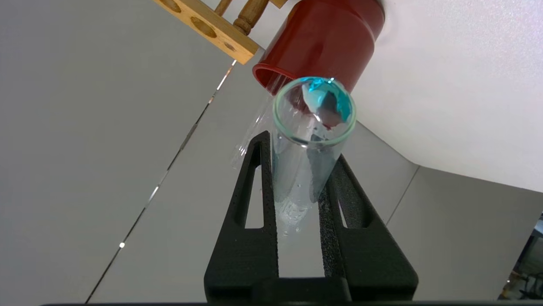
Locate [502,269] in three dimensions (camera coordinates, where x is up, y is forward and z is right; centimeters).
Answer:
(-29.2, 70.4, 58.1)

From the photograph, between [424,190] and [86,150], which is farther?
[424,190]

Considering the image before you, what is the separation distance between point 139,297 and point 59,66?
345 mm

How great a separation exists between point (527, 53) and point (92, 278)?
21.20 inches

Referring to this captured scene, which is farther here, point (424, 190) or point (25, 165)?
point (424, 190)

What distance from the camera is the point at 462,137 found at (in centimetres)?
33.7

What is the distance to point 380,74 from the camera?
308 millimetres

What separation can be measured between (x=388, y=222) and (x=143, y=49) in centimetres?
53.0

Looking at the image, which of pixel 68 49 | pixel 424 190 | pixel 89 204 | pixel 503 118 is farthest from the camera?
pixel 424 190

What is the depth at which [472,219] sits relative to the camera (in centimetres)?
64.4

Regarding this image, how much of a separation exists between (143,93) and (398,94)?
1.085ft

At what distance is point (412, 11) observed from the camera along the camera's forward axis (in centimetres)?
20.3

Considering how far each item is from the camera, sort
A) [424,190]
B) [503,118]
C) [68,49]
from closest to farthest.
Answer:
[503,118] → [68,49] → [424,190]

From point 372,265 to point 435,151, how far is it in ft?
1.382

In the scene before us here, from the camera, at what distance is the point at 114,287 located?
412 millimetres

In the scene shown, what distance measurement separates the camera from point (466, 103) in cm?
27.0

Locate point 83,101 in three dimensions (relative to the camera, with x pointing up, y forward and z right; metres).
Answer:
(0.067, 0.362, -0.246)

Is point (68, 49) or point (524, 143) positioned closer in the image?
point (524, 143)

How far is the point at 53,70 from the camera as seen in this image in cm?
34.6

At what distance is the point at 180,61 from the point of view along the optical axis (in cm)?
39.2

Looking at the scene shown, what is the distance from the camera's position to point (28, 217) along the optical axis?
36.4 centimetres

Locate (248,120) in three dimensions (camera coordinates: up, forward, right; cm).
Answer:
(5.0, 43.6, -3.6)

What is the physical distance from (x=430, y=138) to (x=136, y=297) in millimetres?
495
